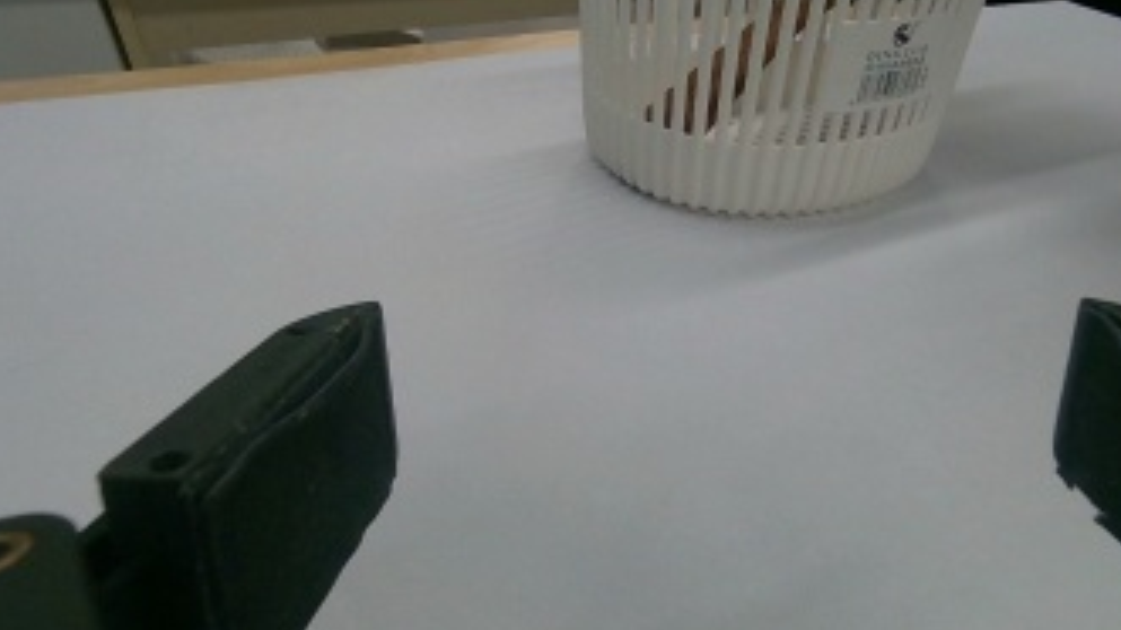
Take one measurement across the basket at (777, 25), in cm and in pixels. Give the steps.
True size ≈ 13.6 cm
Opposite edges: (584, 49), (963, 49)
Apparent size = 963 - 584 = 379 px
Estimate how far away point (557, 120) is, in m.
0.34
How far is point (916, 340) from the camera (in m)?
0.22
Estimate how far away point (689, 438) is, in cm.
18.3
